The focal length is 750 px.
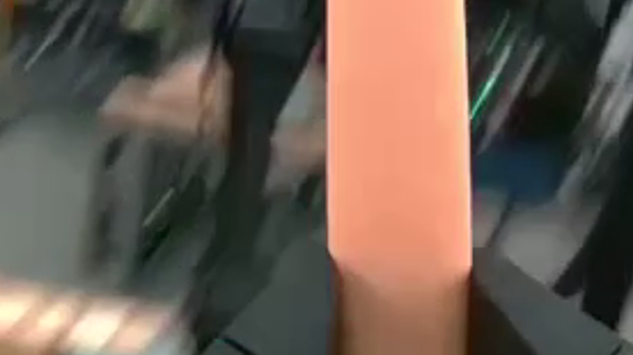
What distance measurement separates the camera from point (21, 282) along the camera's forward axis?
2.676 metres

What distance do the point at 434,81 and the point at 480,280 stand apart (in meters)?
0.027

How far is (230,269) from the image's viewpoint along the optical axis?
723mm

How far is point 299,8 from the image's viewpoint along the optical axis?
667 millimetres

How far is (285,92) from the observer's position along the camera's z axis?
2.252ft

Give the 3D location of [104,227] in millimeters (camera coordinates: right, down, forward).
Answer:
(-803, 189, 2842)

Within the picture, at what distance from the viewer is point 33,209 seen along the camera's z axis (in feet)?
10.793

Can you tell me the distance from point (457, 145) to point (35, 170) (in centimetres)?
392.3

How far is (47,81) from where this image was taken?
4484 millimetres

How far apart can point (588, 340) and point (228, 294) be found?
2.101ft

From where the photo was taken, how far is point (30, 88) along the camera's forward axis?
4.514 meters

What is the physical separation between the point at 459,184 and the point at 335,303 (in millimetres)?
23

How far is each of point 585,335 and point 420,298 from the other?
0.025 metres

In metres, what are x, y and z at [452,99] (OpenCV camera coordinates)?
(0.018, -0.010, 0.098)

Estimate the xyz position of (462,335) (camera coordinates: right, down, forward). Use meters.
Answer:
(0.019, 0.021, 0.098)

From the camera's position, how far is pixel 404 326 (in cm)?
9.7

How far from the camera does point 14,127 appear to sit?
4354mm

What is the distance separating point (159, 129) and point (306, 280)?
2.011m
